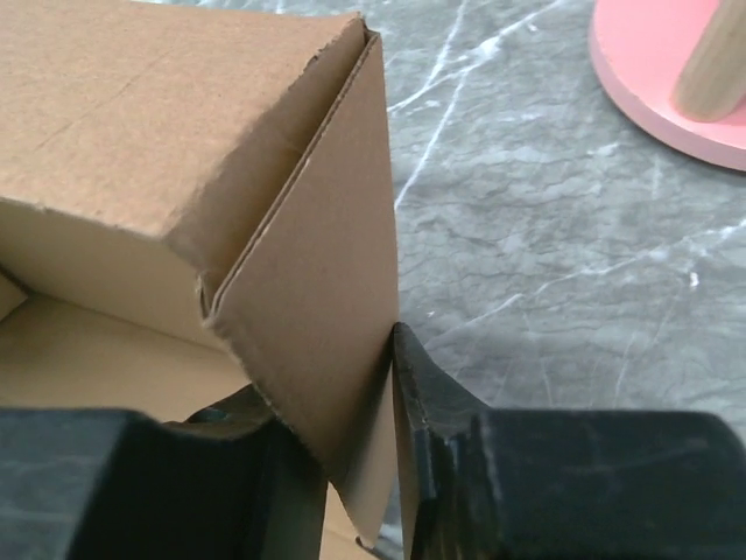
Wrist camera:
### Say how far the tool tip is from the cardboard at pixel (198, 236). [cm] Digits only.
9.8

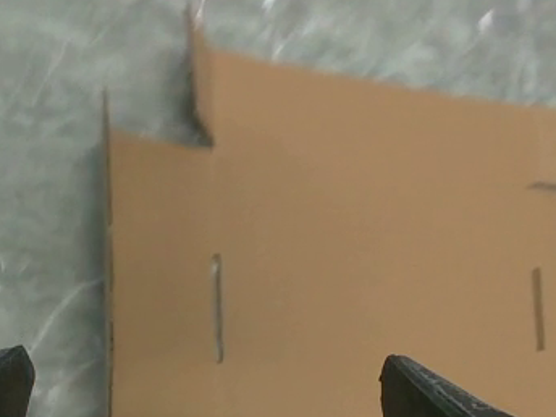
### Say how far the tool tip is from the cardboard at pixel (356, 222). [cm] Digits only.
27.4

